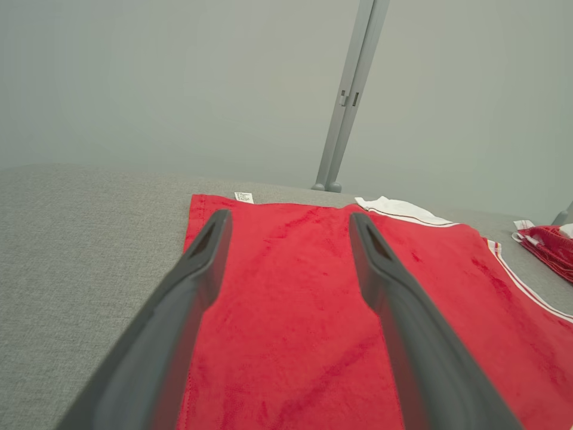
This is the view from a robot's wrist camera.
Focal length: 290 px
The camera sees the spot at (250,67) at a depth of 25 inches.
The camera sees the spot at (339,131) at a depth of 30 inches.
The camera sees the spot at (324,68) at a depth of 26 inches.
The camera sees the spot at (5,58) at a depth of 22 inches.
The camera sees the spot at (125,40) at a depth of 23 inches.
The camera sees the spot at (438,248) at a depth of 15 inches.
